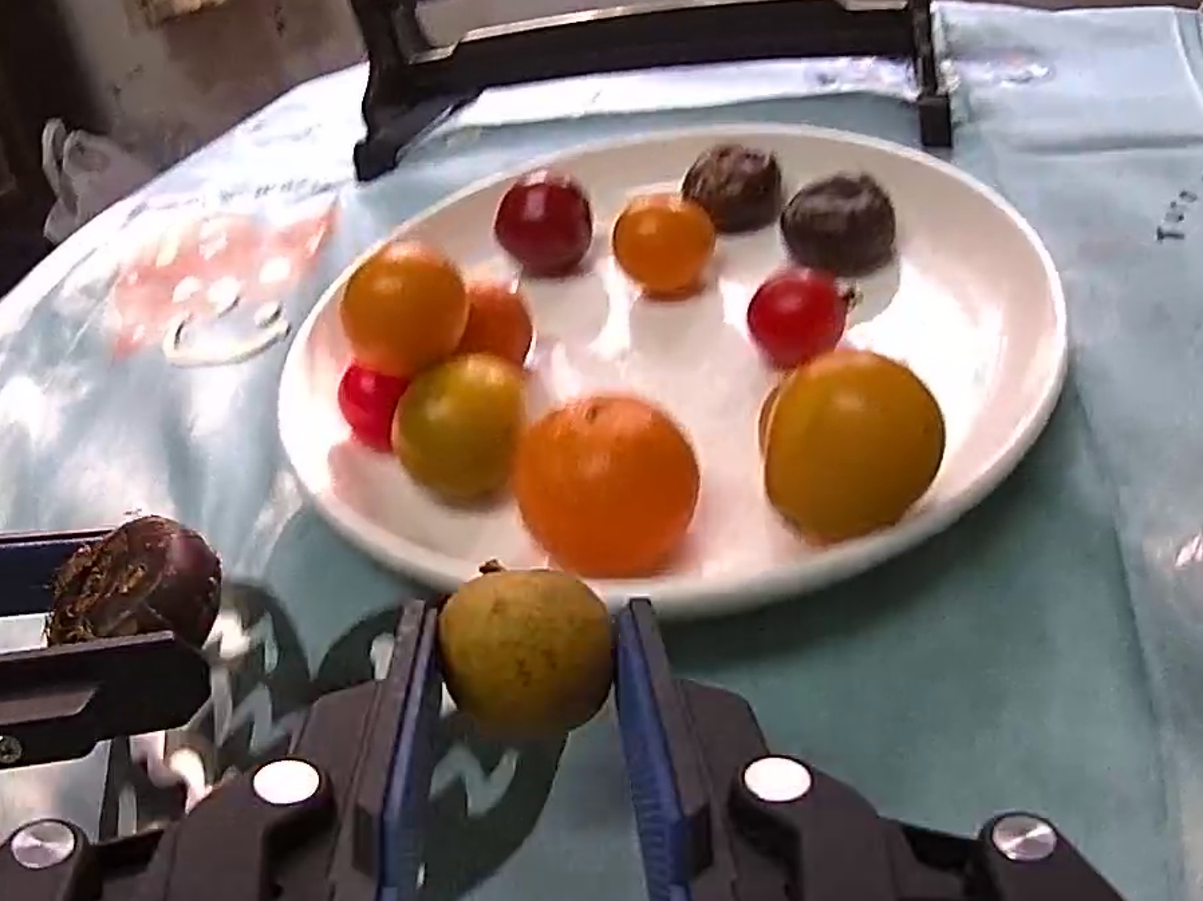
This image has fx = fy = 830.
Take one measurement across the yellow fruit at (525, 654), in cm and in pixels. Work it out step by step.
True span ≈ 2.5 cm
Endpoints: (522, 739), (529, 570)
Span in the image = √((529 - 522)² + (739 - 570)²) = 169 px
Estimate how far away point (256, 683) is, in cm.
21.5
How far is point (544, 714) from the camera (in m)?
0.111
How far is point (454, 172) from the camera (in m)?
0.453
